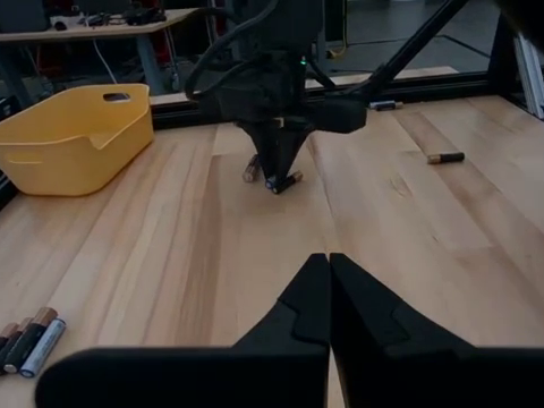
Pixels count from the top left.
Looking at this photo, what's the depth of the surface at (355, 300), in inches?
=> approx. 2.9in
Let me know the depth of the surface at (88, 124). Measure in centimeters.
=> approx. 59.7cm
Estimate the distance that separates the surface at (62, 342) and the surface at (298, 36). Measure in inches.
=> approx. 12.1in
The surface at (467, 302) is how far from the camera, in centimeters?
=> approx. 26.8cm
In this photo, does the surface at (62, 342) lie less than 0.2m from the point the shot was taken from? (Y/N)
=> N
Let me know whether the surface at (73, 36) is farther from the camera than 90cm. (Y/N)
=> Y
